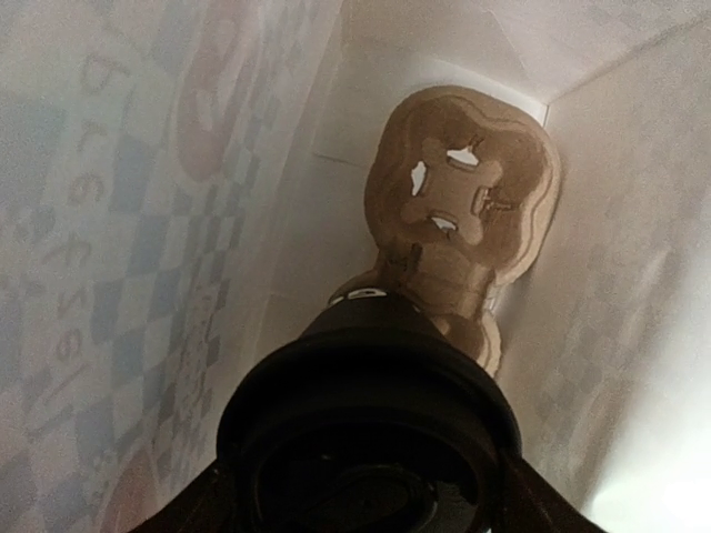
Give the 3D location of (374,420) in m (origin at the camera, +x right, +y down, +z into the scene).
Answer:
(0.002, 0.029, 0.072)

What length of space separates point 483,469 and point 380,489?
0.076 ft

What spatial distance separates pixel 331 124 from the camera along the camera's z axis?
0.833 feet

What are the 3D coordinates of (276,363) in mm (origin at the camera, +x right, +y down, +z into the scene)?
(-21, 20, 84)

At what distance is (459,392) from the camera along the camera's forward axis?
8.4 centimetres

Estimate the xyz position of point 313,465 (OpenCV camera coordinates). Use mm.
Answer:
(-11, 41, 75)

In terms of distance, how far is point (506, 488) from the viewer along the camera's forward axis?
0.073m

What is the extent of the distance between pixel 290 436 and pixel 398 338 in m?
0.033

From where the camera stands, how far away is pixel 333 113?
252 mm

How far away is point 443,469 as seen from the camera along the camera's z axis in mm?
73

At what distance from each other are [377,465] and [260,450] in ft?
0.083

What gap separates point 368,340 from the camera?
0.279 feet

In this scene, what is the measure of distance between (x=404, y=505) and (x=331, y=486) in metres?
0.017

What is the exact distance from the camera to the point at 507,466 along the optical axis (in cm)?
7.5

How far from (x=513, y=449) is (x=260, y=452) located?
0.061 metres

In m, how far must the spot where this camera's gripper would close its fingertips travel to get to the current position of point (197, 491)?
0.048

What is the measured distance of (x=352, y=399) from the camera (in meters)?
0.074

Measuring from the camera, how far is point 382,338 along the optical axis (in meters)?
0.086
